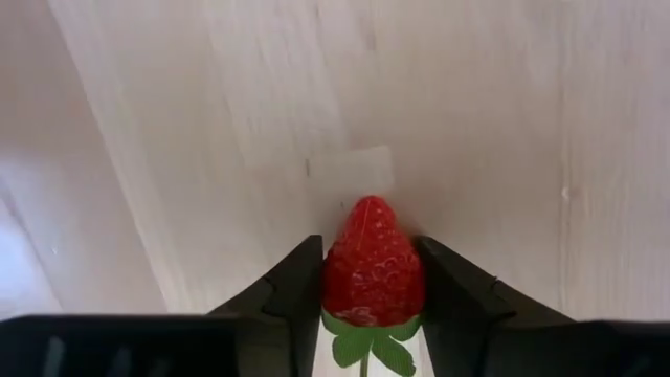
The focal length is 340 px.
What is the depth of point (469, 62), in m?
0.088
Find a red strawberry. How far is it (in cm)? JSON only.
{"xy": [373, 275], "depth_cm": 8.3}
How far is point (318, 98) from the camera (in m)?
0.097
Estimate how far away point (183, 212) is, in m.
0.115
